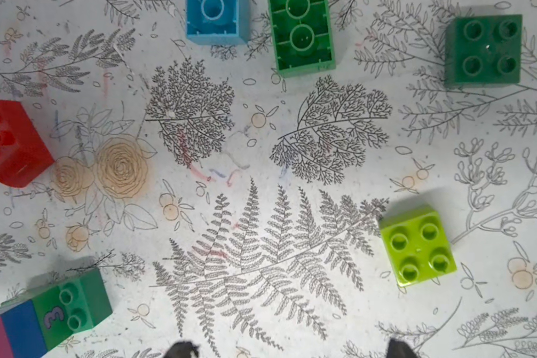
If I drew a straight line from the red brick at (8,143) to the green oblong brick at (300,22), how long would it be in centimeters?

Straight line: 19.8 cm.

Where along the depth axis is the dark green brick at (482,51), counting from the camera in centimeters?

It's 18.0 cm away.

Determine whether the lime brick at (418,243) or the red brick at (8,143) is closer to the camera.

The lime brick is closer to the camera.

How wide is the lime brick at (418,243) where the fingers would close on it in centimeters?

That'd be about 3.2 cm.

